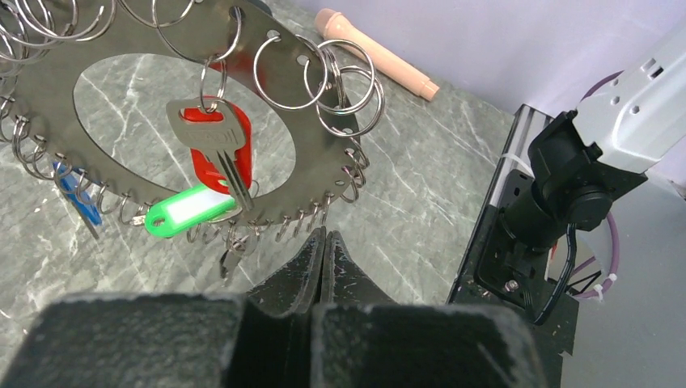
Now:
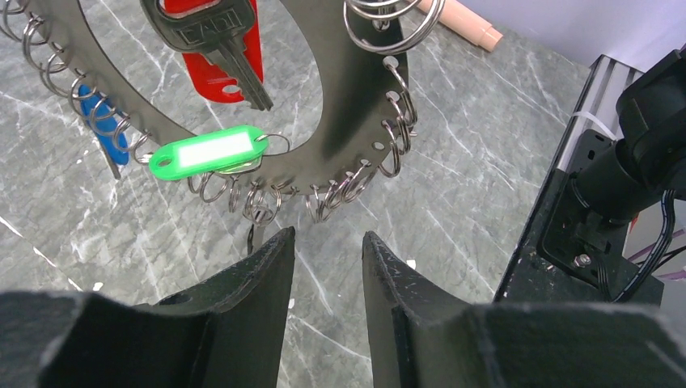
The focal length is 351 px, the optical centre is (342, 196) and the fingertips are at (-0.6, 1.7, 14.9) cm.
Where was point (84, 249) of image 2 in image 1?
[41, 298]
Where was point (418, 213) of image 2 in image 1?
[369, 249]
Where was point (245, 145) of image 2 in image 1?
[226, 196]
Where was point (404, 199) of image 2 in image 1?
[356, 237]
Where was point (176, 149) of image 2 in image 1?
[165, 208]
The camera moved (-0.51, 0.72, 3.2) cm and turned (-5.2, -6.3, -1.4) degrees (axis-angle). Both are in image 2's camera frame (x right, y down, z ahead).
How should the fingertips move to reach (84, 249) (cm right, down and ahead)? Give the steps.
Same point in image 1: (41, 298)
Lens distortion: small
With the camera's turn undone = (41, 298) rotated by (5.2, 6.3, 1.4) degrees = (106, 251)
Parallax in x = 106 - 84 = 22 px
Pixels from centre = 106 - 342 = -236 px
Depth = (focal length * move right - pixels from centre * move ahead) / parallax = (351 * (-0.51) - (-236) * 3.2) / 22 = (-179.01 - (-755.2)) / 22 = 576.19 / 22 = 26.2 cm
Right of the camera ~ -19.5 cm
Down from the camera ~ 4.0 cm
From the fingertips = (right, down, depth) - fingertips = (-19.5, 4.0, 26.2) - (-0.6, 1.7, 14.9) = (-18.9, 2.3, 11.3) cm
Would closing now pinch that exact spot? no
